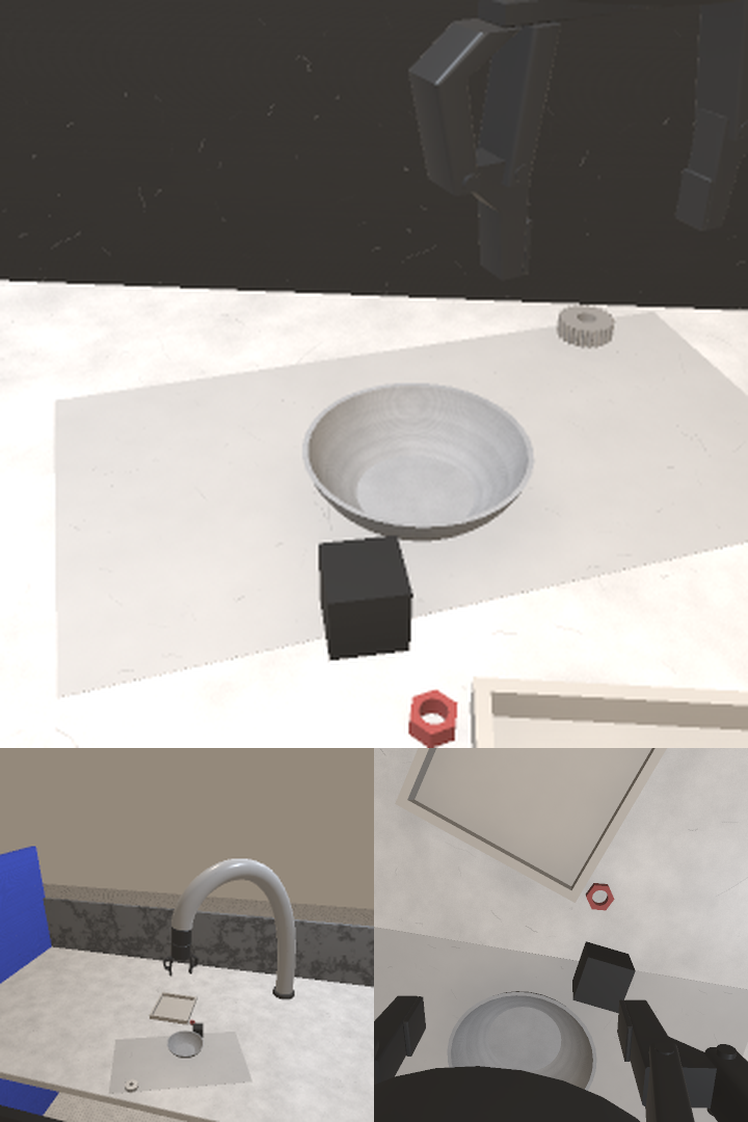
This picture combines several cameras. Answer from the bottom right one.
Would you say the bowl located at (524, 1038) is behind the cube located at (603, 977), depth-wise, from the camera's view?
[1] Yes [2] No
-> 1
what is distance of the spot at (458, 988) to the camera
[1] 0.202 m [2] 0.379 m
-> 2
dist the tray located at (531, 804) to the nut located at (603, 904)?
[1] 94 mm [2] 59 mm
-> 1
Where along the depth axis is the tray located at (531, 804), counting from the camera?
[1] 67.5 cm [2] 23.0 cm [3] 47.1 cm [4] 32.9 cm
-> 4
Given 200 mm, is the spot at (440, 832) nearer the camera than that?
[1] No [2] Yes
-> 1
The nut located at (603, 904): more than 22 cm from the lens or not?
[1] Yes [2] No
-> 1
